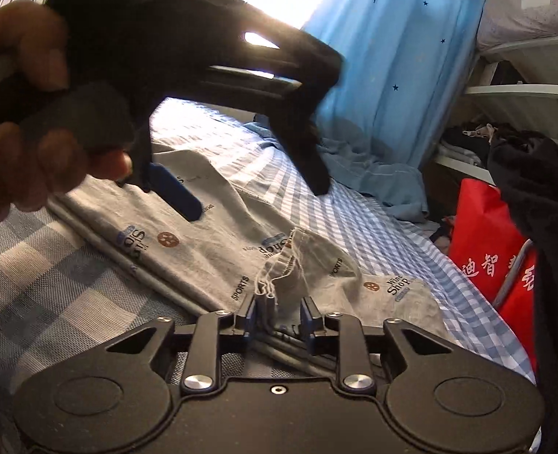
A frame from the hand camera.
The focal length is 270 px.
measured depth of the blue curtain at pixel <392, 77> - 128.0 cm
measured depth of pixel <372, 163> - 134.7 cm
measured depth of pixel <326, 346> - 9.0 cm
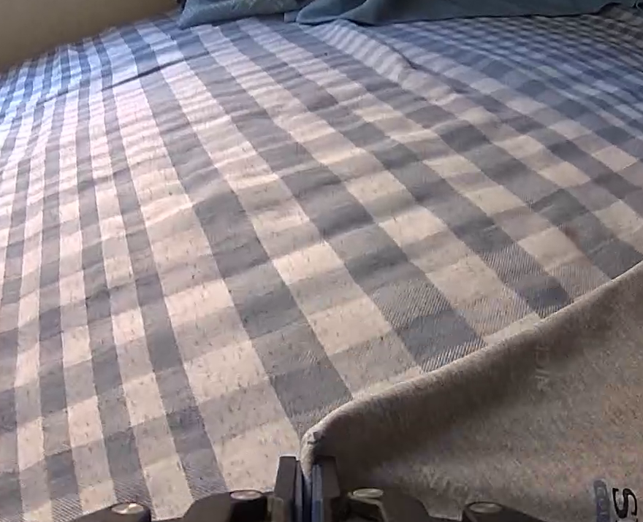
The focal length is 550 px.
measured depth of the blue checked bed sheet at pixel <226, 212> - 34.0 cm
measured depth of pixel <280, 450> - 20.4 cm
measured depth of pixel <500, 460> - 16.7 cm
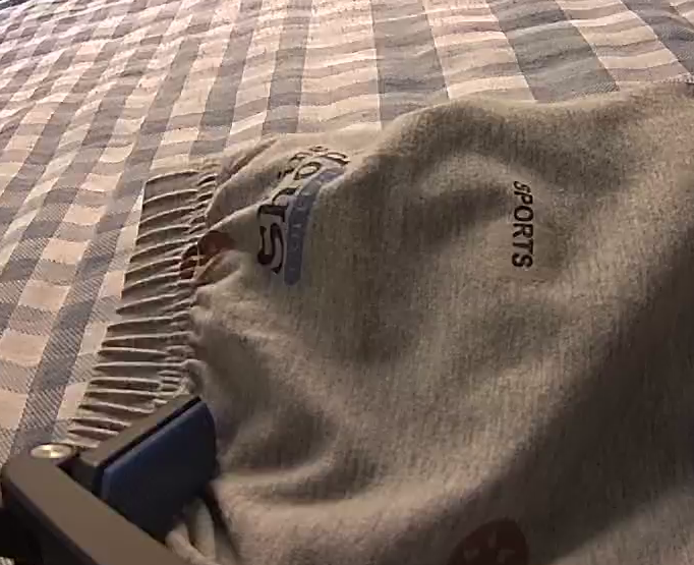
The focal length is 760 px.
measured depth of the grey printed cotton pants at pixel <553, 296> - 14.9 cm
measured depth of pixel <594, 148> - 18.5 cm
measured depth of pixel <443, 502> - 13.1 cm
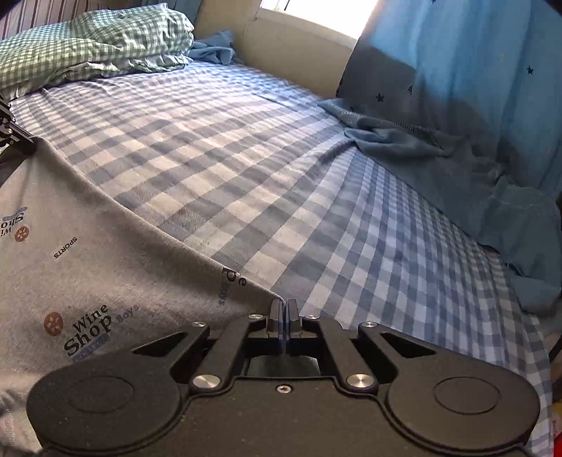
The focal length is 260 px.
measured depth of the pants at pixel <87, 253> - 13.7 cm
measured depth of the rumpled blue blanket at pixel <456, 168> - 65.2 cm
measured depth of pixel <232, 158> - 35.6 cm
